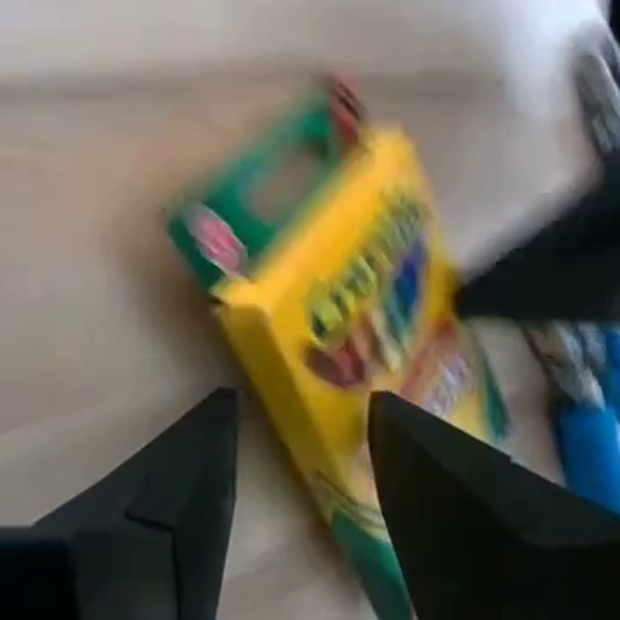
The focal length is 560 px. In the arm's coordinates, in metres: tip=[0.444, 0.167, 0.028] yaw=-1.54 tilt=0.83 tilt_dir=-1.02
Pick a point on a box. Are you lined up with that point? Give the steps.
Box: at (307, 238)
Spot straight below the gripper: (304, 412)
Error right in the image ≈ -0.006 m
Error up in the image ≈ 0.032 m
Image right, in the arm's axes = (cos(yaw), sin(yaw)) = (cos(-1.54), sin(-1.54)) = (0.031, -1.000)
Image up, in the arm's axes = (-sin(yaw), cos(yaw)) = (1.000, 0.031)
Move = error right × image right + error up × image up = -0.006 × (0.031, -1.000) + 0.032 × (1.000, 0.031) = (0.032, 0.007) m
Target = tip + move = (0.444, 0.167) + (0.032, 0.007) = (0.476, 0.174) m
Length of the move = √(0.032² + 0.007²) = 0.033 m
Lined up (within 0.02 m)? 0.033 ≥ 0.02, so no
